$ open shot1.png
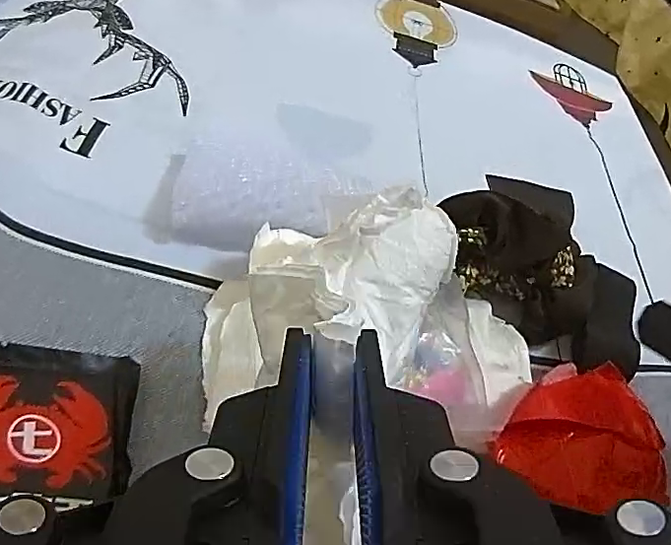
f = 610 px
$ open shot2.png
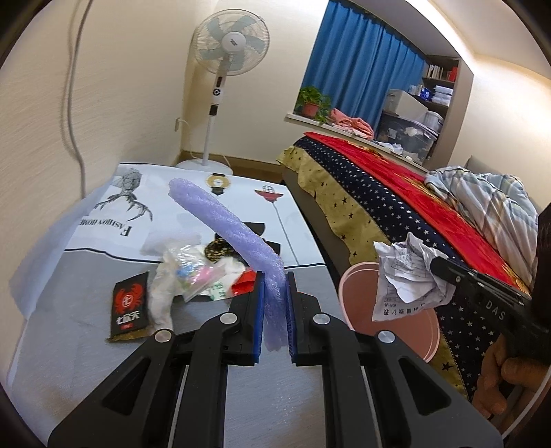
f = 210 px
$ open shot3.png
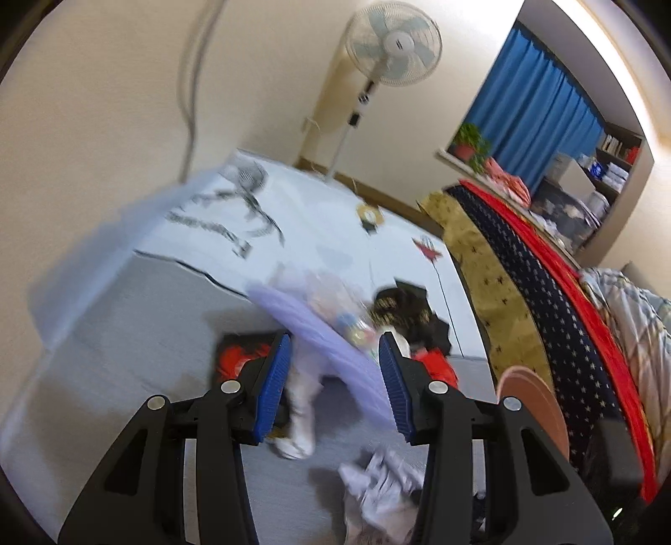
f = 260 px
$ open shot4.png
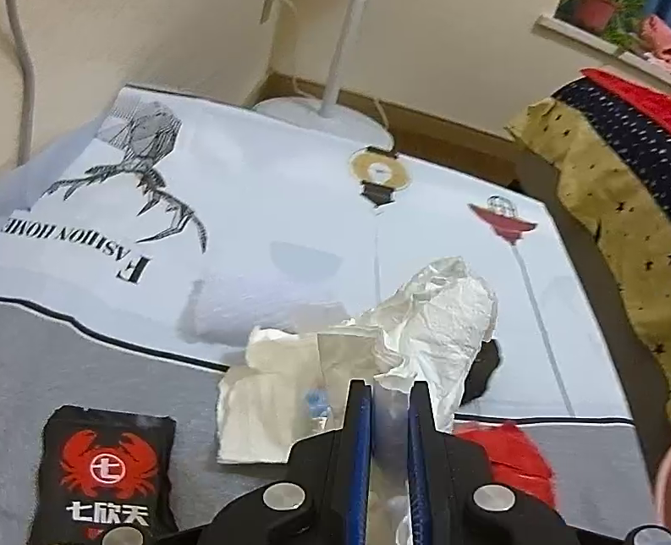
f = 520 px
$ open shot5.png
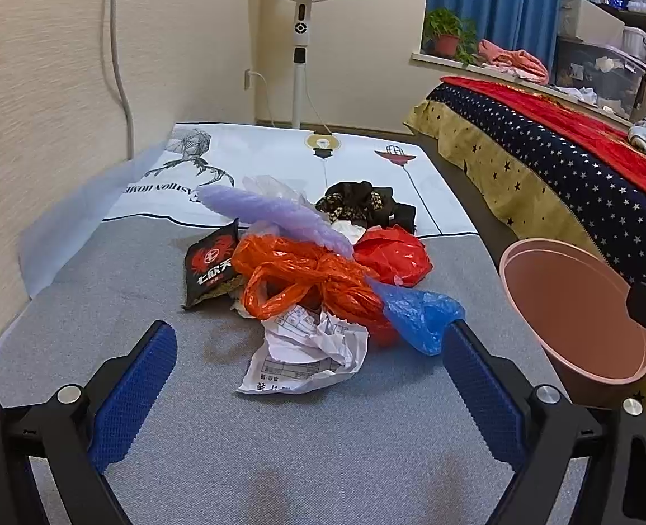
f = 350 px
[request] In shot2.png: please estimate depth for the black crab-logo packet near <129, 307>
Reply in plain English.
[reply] Maybe 7.3 inches.
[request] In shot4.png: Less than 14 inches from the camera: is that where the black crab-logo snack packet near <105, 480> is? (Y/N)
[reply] Y
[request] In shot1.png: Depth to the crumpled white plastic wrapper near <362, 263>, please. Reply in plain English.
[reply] The depth is 5.4 inches.
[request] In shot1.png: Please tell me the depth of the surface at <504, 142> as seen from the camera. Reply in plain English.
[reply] Maybe 14.2 inches.
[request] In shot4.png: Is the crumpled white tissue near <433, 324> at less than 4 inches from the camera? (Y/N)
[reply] N
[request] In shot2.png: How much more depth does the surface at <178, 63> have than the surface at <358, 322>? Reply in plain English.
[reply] I'd say 8.2 inches.
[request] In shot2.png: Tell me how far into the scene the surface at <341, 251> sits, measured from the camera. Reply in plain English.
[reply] The surface at <341, 251> sits about 26.3 inches away.
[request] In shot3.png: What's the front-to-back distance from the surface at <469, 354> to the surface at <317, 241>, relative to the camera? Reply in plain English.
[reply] 2.5 inches.
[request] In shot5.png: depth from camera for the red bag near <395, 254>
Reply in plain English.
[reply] About 12.6 inches from the camera.
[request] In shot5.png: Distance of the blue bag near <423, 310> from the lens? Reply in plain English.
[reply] The camera is 8.9 inches from the blue bag near <423, 310>.
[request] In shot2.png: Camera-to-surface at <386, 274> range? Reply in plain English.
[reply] 7.4 inches or so.
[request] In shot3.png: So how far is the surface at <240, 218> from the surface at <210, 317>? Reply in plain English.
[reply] Best guess: 6.5 inches.
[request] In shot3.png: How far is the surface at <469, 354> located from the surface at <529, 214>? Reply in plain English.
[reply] Best guess: 70.9 inches.
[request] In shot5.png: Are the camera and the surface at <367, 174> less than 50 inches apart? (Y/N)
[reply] Y
